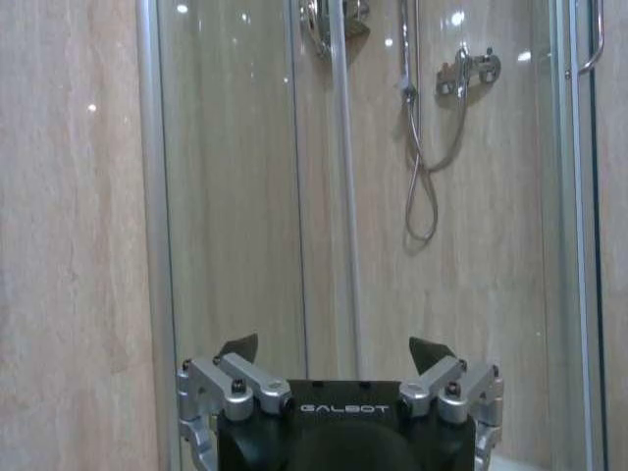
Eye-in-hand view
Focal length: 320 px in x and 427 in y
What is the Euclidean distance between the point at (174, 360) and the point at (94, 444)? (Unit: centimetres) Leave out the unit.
17.2
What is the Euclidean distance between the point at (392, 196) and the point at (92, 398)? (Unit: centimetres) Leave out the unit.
105.0
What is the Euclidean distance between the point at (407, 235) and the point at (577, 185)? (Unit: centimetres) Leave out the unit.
61.6
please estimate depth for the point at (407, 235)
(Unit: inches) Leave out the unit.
49.1
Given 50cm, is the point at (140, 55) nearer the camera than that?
no
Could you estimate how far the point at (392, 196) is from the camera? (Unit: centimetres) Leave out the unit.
127.9
